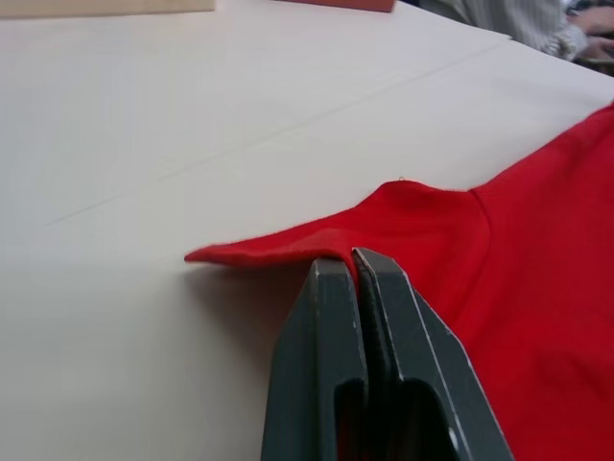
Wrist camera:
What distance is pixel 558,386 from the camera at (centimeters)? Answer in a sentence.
Pixel 558,386 sits about 11.9 centimeters away.
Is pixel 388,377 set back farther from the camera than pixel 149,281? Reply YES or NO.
NO
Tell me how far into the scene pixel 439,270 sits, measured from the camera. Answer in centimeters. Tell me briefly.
14.8 centimeters, roughly.
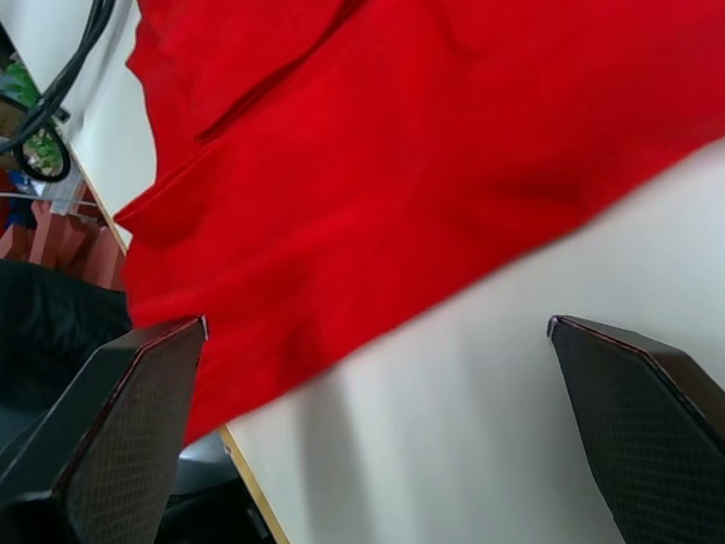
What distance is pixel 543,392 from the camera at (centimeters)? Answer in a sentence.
Pixel 543,392 sits about 10.4 centimeters away.
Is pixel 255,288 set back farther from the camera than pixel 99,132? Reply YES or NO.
NO
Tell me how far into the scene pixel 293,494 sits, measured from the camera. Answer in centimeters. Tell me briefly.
14.4 centimeters, roughly.
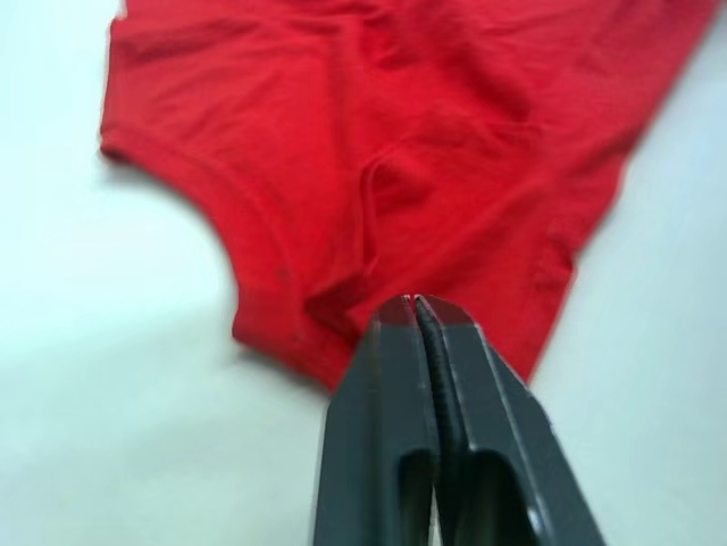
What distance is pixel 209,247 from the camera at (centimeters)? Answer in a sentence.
Pixel 209,247 sits about 18.2 centimeters away.
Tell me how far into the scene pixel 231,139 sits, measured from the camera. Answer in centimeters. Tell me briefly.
20.2 centimeters, roughly.
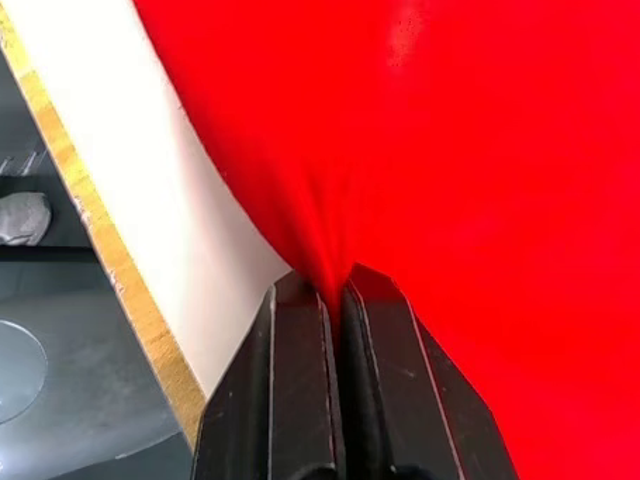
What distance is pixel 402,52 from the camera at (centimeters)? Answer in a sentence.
Pixel 402,52 sits about 11.9 centimeters away.
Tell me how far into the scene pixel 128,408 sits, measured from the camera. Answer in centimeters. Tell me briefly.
30.0 centimeters, roughly.
